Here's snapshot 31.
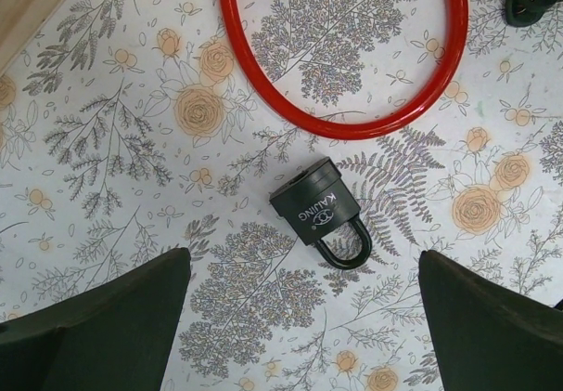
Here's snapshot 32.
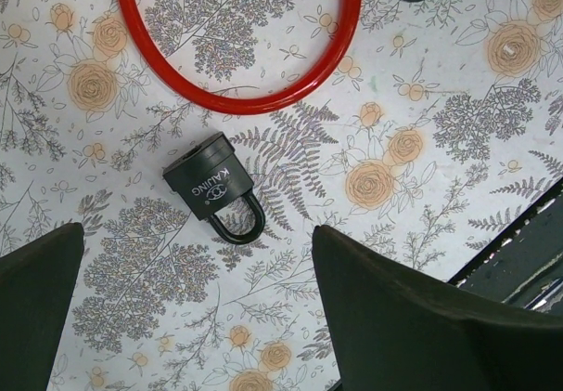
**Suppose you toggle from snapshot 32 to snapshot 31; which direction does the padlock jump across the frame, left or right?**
right

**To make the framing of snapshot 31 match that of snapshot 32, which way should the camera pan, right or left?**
right

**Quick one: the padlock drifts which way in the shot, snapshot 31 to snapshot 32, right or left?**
left

